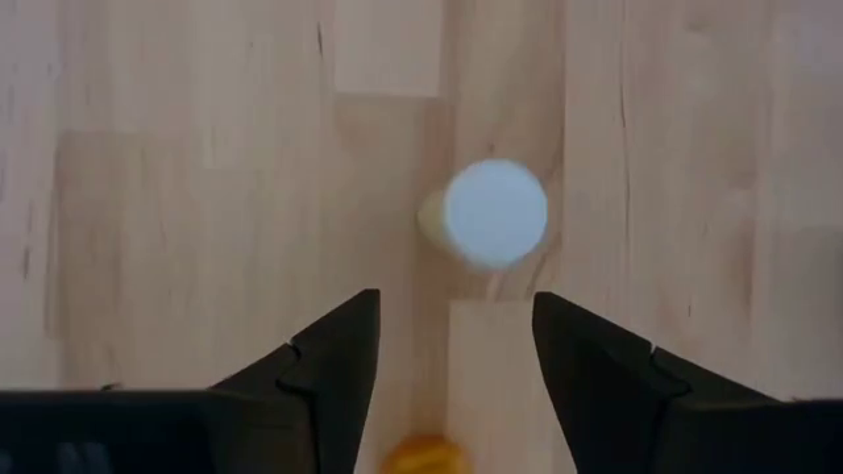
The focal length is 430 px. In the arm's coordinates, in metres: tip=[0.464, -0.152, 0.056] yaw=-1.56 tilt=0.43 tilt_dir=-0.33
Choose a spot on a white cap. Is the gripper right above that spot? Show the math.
White cap: at (494, 213)
Going straight down, the gripper lands at: (427, 298)
Gap right in the picture ≈ 0.006 m
Gap up in the picture ≈ 0.026 m
Picture right, in the arm's axes = (cos(yaw), sin(yaw)) = (cos(-1.56), sin(-1.56)) = (0.011, -1.000)
Picture up, in the arm's axes = (-sin(yaw), cos(yaw)) = (1.000, 0.011)
Move = gap right · picture right + gap up · picture up = 0.006 · (0.011, -1.000) + 0.026 · (1.000, 0.011) = (0.026, -0.006) m
Goal = tip + move = (0.464, -0.152) + (0.026, -0.006) = (0.490, -0.158) m
Distance to move = √(0.026² + (-0.006)²) = 0.027 m
Lined up (within 0.02 m)? 0.027 ≥ 0.02, so no
